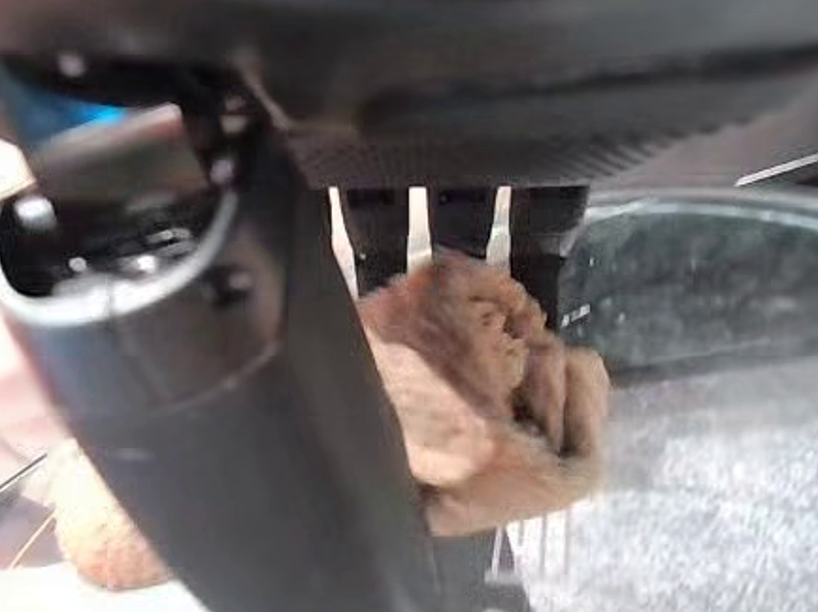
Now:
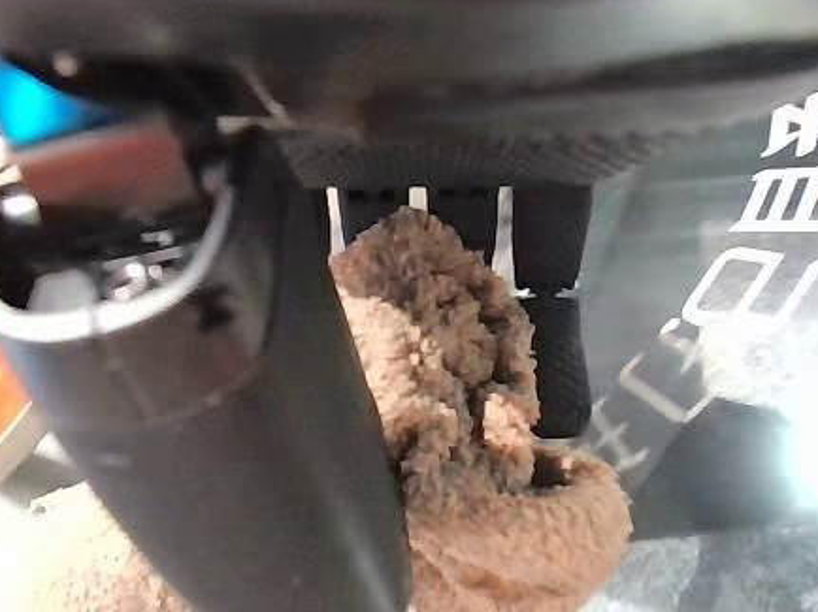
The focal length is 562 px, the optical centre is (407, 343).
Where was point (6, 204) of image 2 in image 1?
on the gripper
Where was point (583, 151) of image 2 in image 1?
on the gripper
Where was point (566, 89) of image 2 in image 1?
on the gripper
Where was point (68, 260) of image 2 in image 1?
on the gripper
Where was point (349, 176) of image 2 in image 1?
on the gripper
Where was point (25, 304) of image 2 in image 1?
on the gripper
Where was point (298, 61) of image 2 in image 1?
on the gripper
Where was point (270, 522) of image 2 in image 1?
on the gripper
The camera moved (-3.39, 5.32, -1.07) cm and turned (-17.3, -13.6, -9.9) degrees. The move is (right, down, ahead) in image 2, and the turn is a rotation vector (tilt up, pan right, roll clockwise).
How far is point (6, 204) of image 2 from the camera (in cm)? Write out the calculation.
In image 1: it moves with the camera, so can't triangulate
Depth by eye ≈ 5.3 cm
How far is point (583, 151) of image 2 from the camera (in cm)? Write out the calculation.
In image 1: it moves with the camera, so can't triangulate
Depth by eye ≈ 7.4 cm
